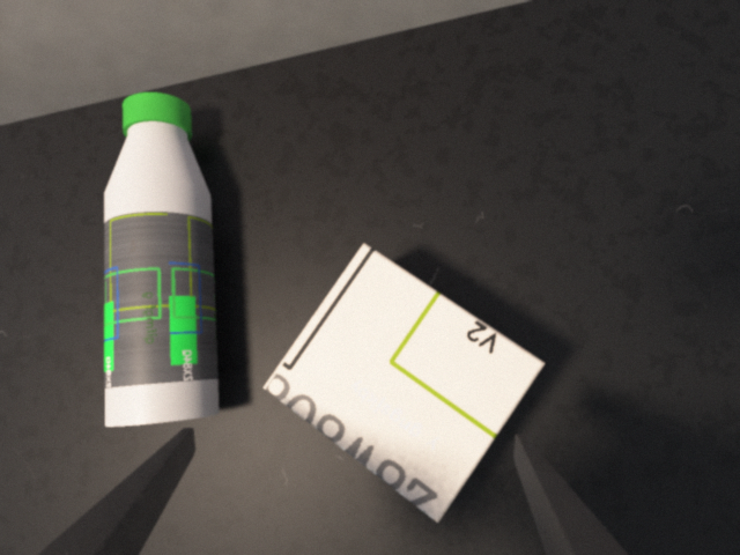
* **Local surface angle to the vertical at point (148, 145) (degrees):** 66
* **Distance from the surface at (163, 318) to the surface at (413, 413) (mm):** 107
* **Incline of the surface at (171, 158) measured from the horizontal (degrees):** 49
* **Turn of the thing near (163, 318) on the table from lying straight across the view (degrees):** 85
